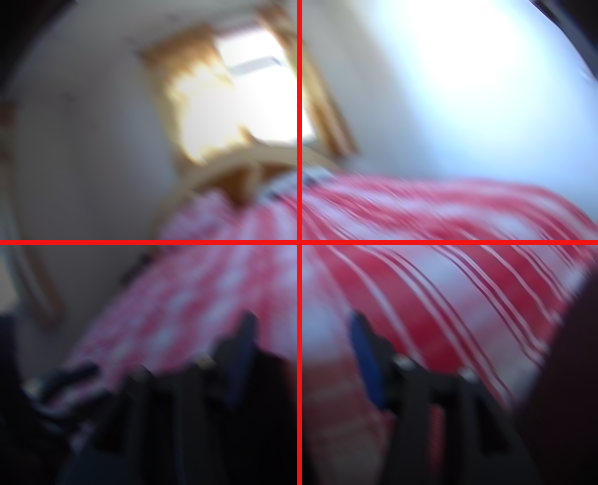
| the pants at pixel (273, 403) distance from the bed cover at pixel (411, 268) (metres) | 0.2 |
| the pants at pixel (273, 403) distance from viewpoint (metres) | 0.2 |
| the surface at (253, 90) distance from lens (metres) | 1.6 |
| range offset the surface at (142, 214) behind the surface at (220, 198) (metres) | 0.3 |
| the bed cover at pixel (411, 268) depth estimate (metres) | 0.3 |
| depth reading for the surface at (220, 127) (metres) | 1.6 |
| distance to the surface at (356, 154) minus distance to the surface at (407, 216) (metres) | 1.2 |
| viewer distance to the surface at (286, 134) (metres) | 1.8 |
